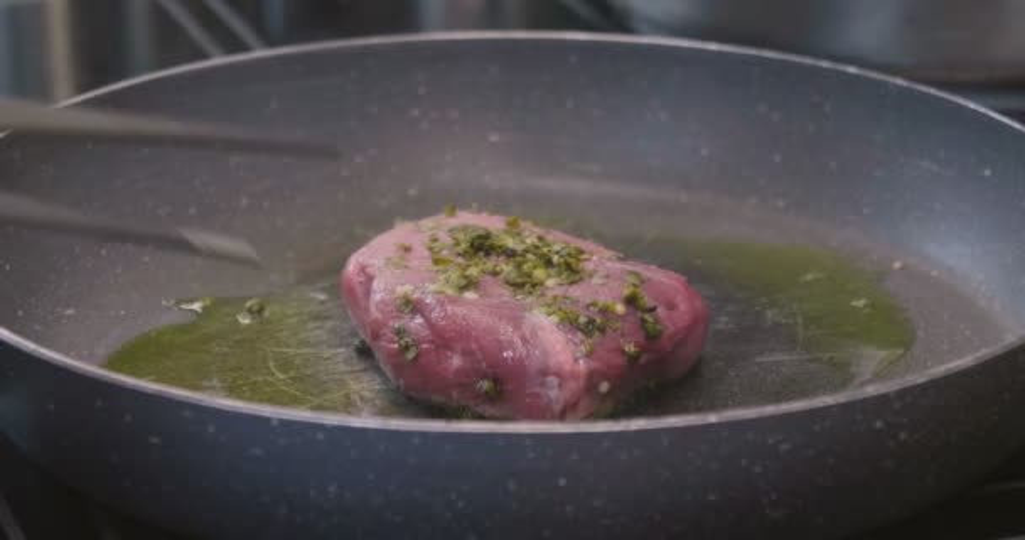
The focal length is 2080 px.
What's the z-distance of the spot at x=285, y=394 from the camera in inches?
22.3
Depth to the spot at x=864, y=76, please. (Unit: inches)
26.2
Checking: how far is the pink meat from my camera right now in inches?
21.8
